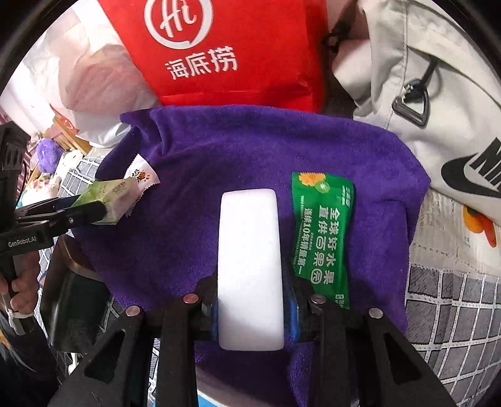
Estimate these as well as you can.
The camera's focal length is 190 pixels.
Quick check: how far is the green fruit packet at (x=322, y=232) from the white sponge block at (x=249, y=263)? Answer: 6.9cm
Teleop here, how wide is the white sponge block so I can set the jaws? Answer: 3.1cm
Which lies at the greater depth: the green fruit packet or the white sponge block? Answer: the green fruit packet
